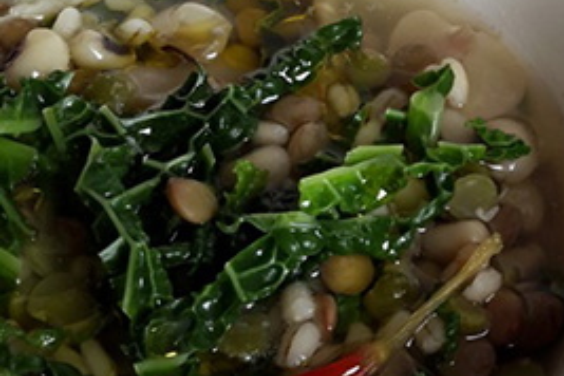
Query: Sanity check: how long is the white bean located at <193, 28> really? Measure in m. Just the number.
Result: 0.013
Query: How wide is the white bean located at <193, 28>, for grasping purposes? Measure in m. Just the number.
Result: 0.008
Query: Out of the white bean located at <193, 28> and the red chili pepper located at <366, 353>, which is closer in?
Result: red chili pepper
